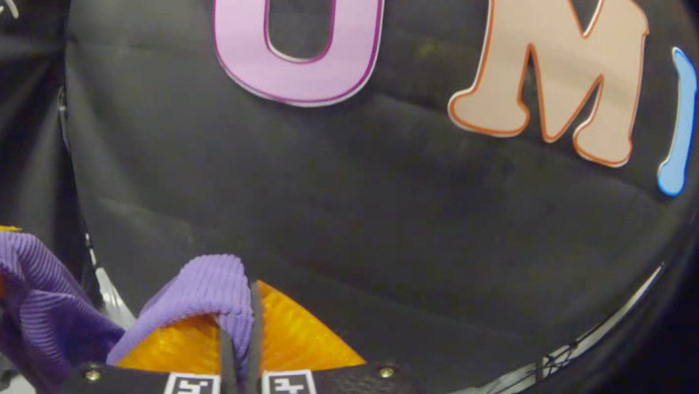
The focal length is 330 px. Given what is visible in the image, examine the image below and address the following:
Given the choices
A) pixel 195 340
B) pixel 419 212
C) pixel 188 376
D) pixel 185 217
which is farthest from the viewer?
pixel 185 217

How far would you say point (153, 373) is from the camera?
6.2 centimetres

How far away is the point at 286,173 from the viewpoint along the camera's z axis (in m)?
0.469

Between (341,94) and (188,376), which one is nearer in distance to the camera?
(188,376)

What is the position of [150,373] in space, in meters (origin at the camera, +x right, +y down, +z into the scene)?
(-0.046, 0.058, 0.061)

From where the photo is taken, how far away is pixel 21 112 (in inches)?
13.40

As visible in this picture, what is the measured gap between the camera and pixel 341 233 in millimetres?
503

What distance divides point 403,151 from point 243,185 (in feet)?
0.838

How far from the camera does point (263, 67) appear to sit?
403 mm

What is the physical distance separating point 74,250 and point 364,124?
2.728ft

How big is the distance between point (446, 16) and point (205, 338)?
0.430 m

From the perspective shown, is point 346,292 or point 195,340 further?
point 346,292

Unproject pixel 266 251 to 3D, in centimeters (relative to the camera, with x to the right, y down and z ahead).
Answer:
(-14.1, 11.1, 53.9)

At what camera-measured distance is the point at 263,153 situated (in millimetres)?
459

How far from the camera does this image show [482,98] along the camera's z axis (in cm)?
37.5

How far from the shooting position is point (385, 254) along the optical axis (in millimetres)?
510

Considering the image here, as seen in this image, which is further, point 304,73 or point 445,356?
point 445,356

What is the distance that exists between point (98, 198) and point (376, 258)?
0.625 m

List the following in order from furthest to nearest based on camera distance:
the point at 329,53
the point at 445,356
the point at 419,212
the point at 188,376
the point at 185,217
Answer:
the point at 445,356
the point at 185,217
the point at 419,212
the point at 329,53
the point at 188,376

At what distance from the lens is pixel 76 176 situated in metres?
0.548

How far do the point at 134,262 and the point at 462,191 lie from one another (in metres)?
0.730

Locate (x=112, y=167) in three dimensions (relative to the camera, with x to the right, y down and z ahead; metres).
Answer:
(-0.479, -0.058, 0.514)

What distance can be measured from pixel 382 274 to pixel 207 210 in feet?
1.082
